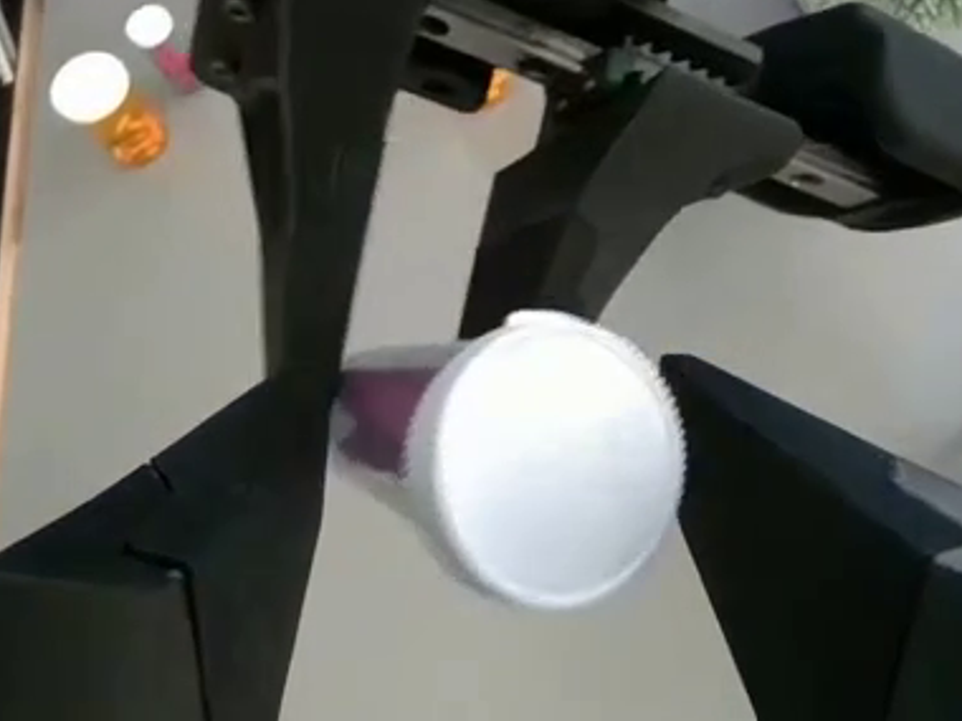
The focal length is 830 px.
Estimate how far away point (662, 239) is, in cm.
44.4
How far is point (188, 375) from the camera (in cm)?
46.5
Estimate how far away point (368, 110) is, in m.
0.12
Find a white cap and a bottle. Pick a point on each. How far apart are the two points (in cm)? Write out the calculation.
White cap: pixel (548, 443), depth ≈ 7.6 cm
Bottle: pixel (97, 99), depth ≈ 47.2 cm
Offset in the image plane ≈ 22.8 cm
Depth offset = 47.2 − 7.6 = 39.6 cm
Total distance = √(offset in the image plane² + depth offset²) = √(22.8² + 39.6²) = 45.7 cm
